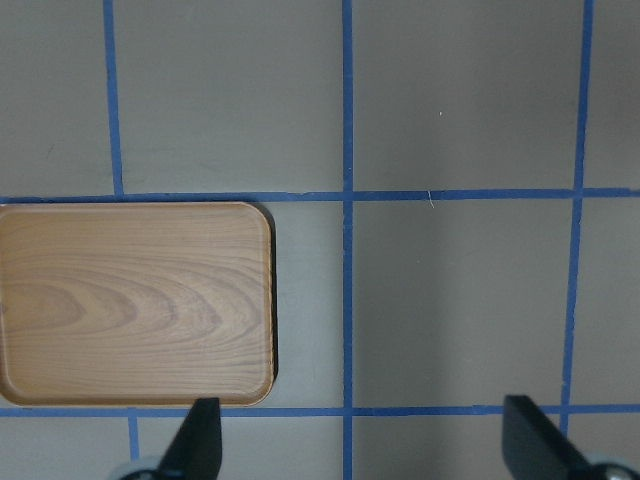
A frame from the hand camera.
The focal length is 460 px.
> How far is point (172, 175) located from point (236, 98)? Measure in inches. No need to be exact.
Looks like 4 inches.
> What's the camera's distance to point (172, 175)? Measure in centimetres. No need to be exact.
That's 49 centimetres.
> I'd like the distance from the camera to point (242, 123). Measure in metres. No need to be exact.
It's about 0.48 metres away.
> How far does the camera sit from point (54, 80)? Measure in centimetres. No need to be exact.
About 48 centimetres from the camera.
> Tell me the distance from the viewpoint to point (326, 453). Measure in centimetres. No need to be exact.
Close to 52 centimetres.
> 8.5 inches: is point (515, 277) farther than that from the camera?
Yes.
